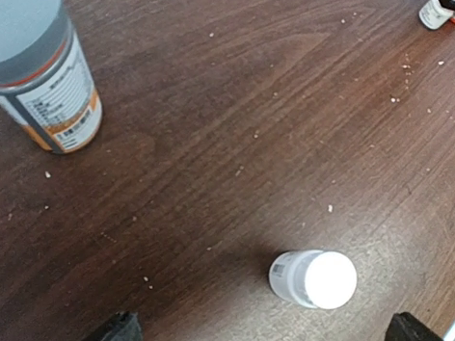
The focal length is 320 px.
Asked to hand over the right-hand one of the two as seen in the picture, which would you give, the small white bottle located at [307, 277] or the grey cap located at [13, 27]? the small white bottle
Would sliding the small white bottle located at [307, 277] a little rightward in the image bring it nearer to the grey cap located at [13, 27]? no
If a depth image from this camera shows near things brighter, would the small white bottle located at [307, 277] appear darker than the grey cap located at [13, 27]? yes
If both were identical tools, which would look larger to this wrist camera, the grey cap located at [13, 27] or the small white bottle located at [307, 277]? the grey cap
